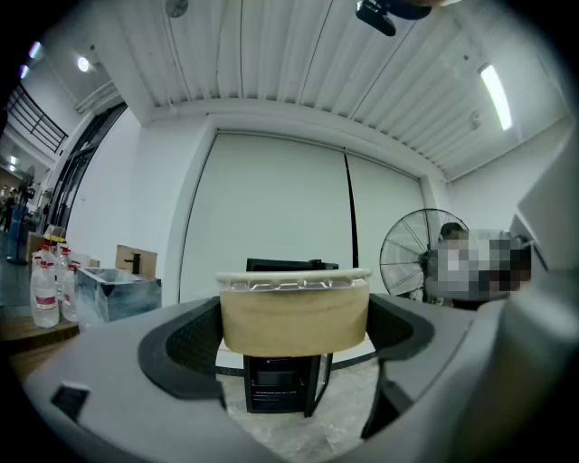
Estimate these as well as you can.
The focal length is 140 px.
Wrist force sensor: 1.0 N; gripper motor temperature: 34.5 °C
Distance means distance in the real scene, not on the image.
how far pixel column 240, row 197 from pixel column 403, row 156
2.56 metres
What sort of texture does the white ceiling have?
The ceiling is ribbed, with long parallel ridges running across it.
Work out how far the container at column 293, row 312 is from the camera's viewpoint.
0.07 metres
Estimate the camera's range to pixel column 271, row 233.
1.29 metres
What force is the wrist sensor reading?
The wrist force sensor reads 1.0 N.
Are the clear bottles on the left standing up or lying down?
The bottles are standing upright.
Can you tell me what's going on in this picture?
A gripper with dark pads holds a pale tan, round-sided container in a white-walled room, with bottles and boxes on the left and a large fan on the right.
Measure pixel column 287, row 138 to the container at column 293, row 312, straight line.
1.97 metres
